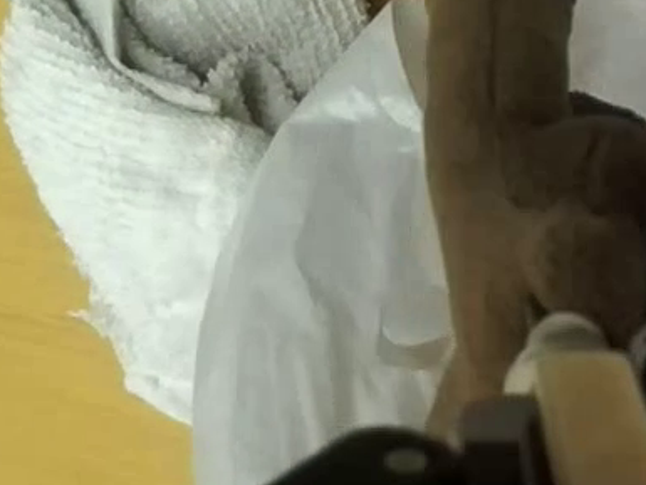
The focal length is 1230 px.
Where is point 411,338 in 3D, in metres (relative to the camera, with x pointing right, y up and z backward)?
(0.024, -0.025, -0.327)

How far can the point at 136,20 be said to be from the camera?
1.342ft

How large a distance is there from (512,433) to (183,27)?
11.74 inches

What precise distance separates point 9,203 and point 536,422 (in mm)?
441

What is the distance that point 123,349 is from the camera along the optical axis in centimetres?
52.6

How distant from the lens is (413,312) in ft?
1.077

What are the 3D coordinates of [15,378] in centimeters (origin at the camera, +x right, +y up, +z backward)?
(-14.3, -6.4, -58.7)

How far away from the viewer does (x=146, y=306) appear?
1.411ft

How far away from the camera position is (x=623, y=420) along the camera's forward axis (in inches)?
4.74

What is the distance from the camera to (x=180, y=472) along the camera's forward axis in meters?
0.547

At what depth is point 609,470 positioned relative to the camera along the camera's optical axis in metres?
0.110

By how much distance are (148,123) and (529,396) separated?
0.269 metres

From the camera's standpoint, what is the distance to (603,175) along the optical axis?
0.544 ft

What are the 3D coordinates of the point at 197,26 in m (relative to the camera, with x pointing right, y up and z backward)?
(-0.041, 0.071, -0.403)

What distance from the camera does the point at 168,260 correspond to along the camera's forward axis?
406 millimetres
